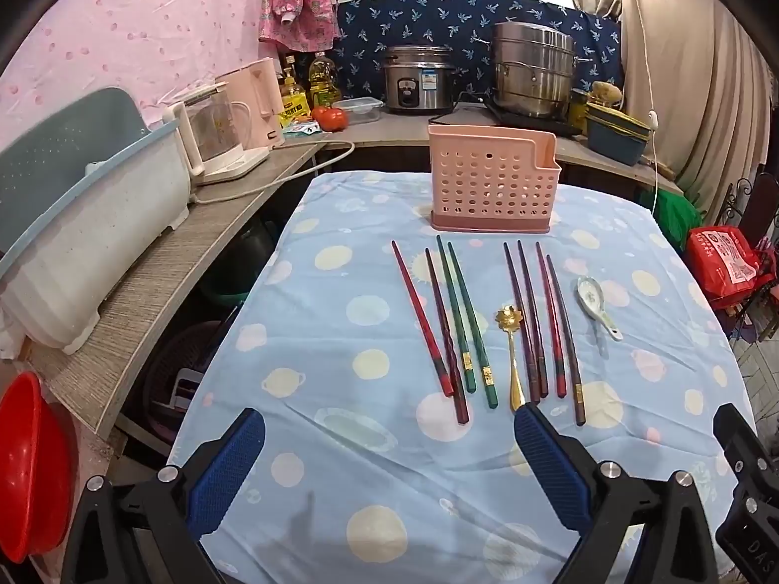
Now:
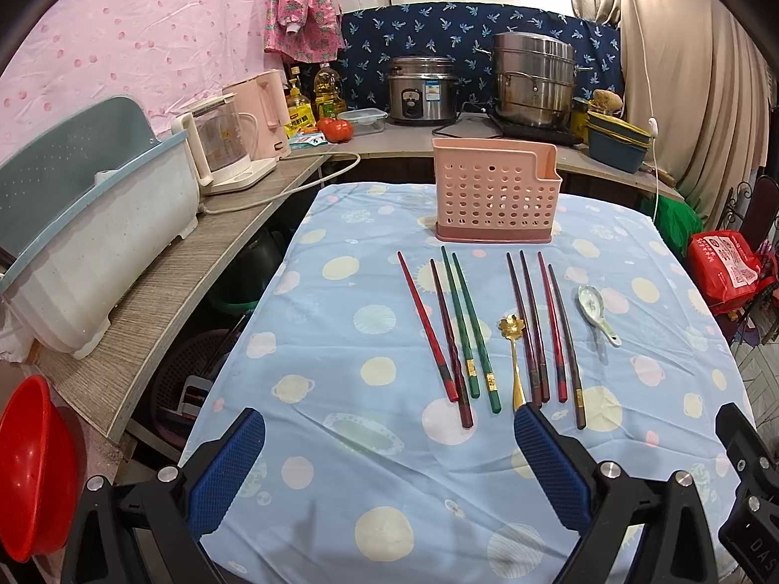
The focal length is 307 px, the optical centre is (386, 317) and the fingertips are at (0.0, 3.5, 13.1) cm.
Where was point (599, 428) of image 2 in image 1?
[600, 425]
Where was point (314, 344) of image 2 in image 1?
[306, 336]
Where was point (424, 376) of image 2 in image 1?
[418, 370]
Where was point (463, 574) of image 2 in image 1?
[457, 575]
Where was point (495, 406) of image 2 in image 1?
[492, 401]
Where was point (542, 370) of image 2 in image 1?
[540, 363]
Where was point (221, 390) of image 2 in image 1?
[210, 384]
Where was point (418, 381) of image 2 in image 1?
[412, 374]
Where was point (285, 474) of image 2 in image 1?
[275, 471]
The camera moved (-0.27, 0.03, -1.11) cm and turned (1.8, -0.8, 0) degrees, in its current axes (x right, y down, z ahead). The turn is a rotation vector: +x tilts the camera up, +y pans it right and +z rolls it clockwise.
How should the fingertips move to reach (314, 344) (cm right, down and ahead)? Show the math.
Same point in image 1: (306, 336)
Lens distortion: small
Without the rotation = (306, 336) rotated by (-1.8, 0.8, 0) degrees = (310, 346)
Disparity in x = 310 - 314 = -4 px, too small to triangulate
Depth by eye ~ 33.3 cm
Right of the camera ~ -8.0 cm
Down from the camera ~ 3.0 cm
From the fingertips = (right, down, depth) - fingertips = (-8.0, 3.0, 33.3) - (0.0, 3.5, 13.1) = (-8.0, -0.5, 20.2) cm
Between the fingers? no
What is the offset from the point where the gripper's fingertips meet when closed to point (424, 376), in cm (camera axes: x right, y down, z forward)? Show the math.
Same point in image 1: (418, 370)
Lens distortion: small
Without the rotation = (418, 370) rotated by (-1.8, 0.8, 0) degrees = (423, 380)
Disparity in y = 380 - 376 = 4 px, too small to triangulate
Depth by eye ~ 28.9 cm
Right of the camera ~ 3.7 cm
Down from the camera ~ 5.7 cm
From the fingertips = (right, down, depth) - fingertips = (3.7, 5.7, 28.9) - (0.0, 3.5, 13.1) = (3.7, 2.2, 15.8) cm
Between the fingers? no
